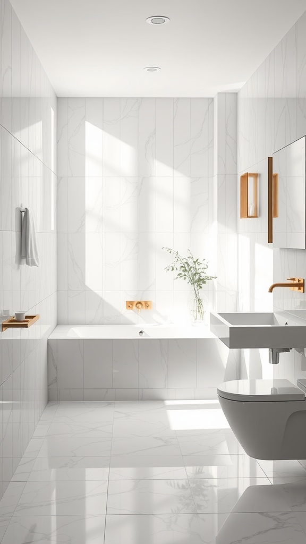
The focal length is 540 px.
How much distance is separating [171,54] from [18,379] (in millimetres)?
2569

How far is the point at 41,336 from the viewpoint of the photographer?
4238 millimetres

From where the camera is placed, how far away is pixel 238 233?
5078mm

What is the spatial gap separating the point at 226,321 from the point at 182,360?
4.57 ft

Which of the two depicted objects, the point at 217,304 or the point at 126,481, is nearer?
the point at 126,481

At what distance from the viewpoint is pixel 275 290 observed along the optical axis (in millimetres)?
3857

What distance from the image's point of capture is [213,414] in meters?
4.30

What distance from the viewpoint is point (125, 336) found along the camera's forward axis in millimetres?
5086

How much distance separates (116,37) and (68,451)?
279 cm

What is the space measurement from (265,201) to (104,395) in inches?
83.5

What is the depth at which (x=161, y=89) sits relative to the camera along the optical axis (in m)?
4.99

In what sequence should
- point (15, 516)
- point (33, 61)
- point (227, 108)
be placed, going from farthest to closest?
point (227, 108) > point (33, 61) > point (15, 516)

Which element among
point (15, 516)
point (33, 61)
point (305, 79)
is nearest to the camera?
point (15, 516)

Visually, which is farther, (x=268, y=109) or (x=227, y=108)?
(x=227, y=108)

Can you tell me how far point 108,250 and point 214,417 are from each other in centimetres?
199

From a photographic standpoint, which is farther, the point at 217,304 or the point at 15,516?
the point at 217,304

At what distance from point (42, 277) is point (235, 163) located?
214 cm

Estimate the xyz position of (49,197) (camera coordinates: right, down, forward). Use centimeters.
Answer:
(-92, -66, 476)

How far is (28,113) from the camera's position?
3.67 meters

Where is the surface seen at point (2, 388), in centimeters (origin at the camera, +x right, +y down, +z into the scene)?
(-79, 61, 283)

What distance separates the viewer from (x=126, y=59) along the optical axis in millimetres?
4129

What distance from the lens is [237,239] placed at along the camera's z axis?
515 centimetres

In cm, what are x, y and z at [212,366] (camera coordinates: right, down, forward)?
(52, 83, 470)
